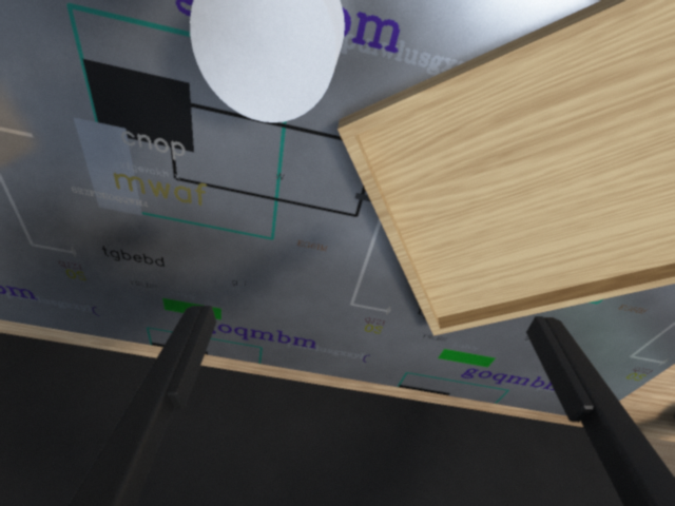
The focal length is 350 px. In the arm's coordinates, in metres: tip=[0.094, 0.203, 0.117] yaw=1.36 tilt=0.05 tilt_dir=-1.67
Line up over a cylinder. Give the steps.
Cylinder: at (267, 53)
Where the gripper would land: (370, 173)
Offset right in the picture ≈ -0.034 m
Offset up in the picture ≈ 0.054 m
Picture right, in the arm's axes = (cos(yaw), sin(yaw)) = (cos(1.36), sin(1.36)) = (0.209, 0.978)
Picture up, in the arm's axes = (-sin(yaw), cos(yaw)) = (-0.978, 0.209)
Move = offset right × picture right + offset up × picture up = -0.034 × (0.209, 0.978) + 0.054 × (-0.978, 0.209) = (-0.060, -0.022) m
Goal = tip + move = (0.094, 0.203) + (-0.060, -0.022) = (0.034, 0.181) m
Distance to move = √((-0.060)² + (-0.022)²) = 0.064 m
Lined up already (within 0.02 m)? 0.064 ≥ 0.02, so no
